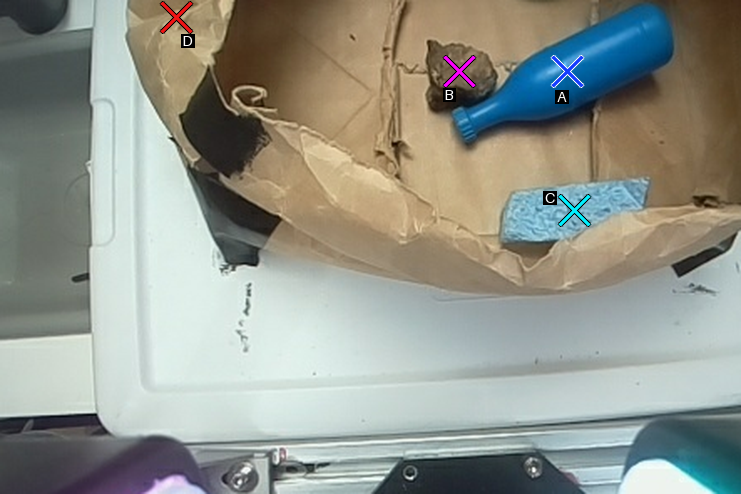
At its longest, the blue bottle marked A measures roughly 11.3 cm.
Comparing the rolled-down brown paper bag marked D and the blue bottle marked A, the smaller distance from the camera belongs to the rolled-down brown paper bag.
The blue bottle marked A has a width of 3.2 cm.
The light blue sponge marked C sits 26.0 cm from the camera.
